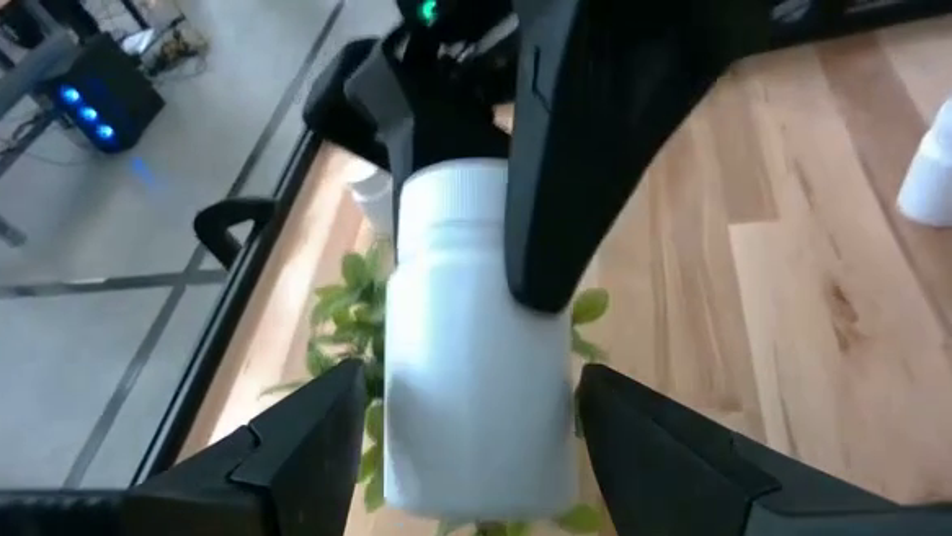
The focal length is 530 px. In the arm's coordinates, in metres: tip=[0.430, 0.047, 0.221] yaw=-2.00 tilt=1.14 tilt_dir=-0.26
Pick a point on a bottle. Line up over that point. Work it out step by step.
Bottle: at (476, 393)
Where the gripper would land: (481, 390)
Offset right in the picture ≈ 0.002 m
Offset up in the picture ≈ -0.006 m
Picture right, in the arm's axes = (cos(yaw), sin(yaw)) = (cos(-2.00), sin(-2.00)) = (-0.416, -0.909)
Picture up, in the arm's axes = (-sin(yaw), cos(yaw)) = (0.909, -0.416)
Move = offset right · picture right + offset up · picture up = 0.002 · (-0.416, -0.909) + (-0.006) · (0.909, -0.416) = (-0.006, 0.001) m
New position = tip + move = (0.430, 0.047) + (-0.006, 0.001) = (0.424, 0.048) m
Distance to move = √((-0.006)² + 0.001²) = 0.006 m
Lined up before the move (within 0.02 m)? 0.006 < 0.02, so yes
